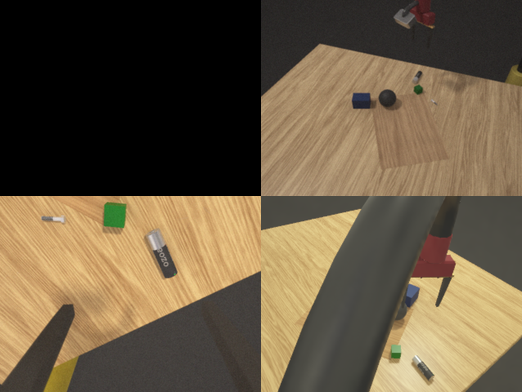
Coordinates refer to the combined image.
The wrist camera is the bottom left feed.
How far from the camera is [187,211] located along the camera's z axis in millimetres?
289

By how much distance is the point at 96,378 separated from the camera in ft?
4.599

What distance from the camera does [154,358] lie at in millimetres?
1294

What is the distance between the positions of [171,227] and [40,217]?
18.2 cm

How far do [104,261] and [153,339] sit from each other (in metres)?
0.957

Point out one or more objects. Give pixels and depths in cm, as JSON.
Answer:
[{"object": "battery", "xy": [161, 253], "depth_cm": 29.8}, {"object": "bolt", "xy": [54, 218], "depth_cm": 29.5}, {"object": "cube", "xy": [114, 214], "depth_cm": 27.0}]

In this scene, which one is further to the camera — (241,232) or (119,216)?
(241,232)

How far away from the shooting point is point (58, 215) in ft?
0.984

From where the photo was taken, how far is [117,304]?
36.7 cm

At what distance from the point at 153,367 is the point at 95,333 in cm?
102.4

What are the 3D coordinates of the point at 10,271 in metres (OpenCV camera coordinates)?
(-0.191, -0.036, 0.345)

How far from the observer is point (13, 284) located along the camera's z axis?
1.171 feet

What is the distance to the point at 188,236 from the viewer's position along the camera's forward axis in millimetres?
305

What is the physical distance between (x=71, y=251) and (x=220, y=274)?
23.0cm

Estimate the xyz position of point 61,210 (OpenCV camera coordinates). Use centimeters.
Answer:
(-9.4, -11.4, 29.6)

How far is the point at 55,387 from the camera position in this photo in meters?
0.529
